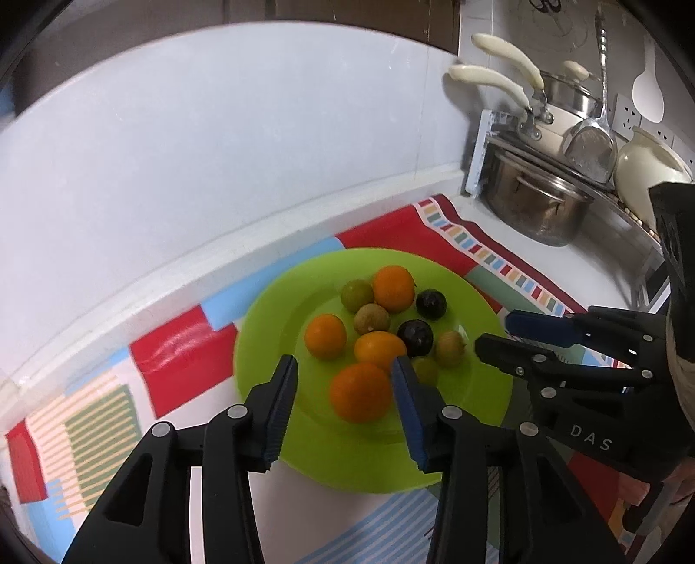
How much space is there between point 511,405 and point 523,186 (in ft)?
1.005

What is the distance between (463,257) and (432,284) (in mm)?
89

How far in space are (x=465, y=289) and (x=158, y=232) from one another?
27.5cm

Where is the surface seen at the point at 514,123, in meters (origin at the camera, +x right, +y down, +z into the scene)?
(0.316, -0.317, 0.344)

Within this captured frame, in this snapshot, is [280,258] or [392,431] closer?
[392,431]

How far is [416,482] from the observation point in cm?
12.6

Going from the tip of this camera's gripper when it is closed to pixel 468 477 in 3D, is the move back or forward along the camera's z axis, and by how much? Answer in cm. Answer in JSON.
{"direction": "back", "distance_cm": 8.3}

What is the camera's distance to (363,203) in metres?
0.293

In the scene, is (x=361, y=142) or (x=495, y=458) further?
(x=361, y=142)

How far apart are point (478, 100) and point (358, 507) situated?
0.537m

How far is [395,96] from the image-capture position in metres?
0.234

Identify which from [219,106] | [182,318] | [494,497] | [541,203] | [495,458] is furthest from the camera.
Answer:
[541,203]

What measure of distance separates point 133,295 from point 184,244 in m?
0.067

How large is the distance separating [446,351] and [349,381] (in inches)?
3.22

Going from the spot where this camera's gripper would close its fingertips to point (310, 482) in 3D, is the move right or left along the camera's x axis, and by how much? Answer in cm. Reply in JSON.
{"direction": "left", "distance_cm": 2.2}

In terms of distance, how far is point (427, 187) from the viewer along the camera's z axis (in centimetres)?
34.7

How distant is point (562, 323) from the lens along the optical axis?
0.407ft

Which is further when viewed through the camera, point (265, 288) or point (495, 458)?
point (265, 288)

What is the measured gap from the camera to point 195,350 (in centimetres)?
20.0

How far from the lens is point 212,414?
16.9 cm

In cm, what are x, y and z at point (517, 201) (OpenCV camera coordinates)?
(26.2, -14.0, 32.3)

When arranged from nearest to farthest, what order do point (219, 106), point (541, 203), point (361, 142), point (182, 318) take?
point (219, 106)
point (182, 318)
point (361, 142)
point (541, 203)

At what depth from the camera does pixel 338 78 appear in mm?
186

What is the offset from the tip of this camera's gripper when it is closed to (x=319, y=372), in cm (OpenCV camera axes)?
(-1.8, 2.4, 6.1)

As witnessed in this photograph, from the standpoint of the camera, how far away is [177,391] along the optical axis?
17.7 centimetres

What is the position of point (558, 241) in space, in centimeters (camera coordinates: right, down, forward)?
(34.6, -8.5, 32.3)

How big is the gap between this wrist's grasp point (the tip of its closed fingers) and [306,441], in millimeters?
65
